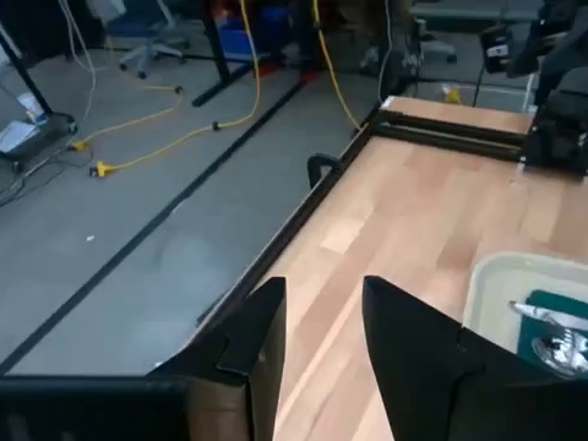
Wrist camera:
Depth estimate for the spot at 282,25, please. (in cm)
339.2 cm
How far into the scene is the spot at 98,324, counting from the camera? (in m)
1.758 m
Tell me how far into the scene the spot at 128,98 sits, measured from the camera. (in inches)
140.9 in
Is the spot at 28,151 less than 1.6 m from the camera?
no
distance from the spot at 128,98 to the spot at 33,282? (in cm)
212.6 cm
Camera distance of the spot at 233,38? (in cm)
366.9 cm
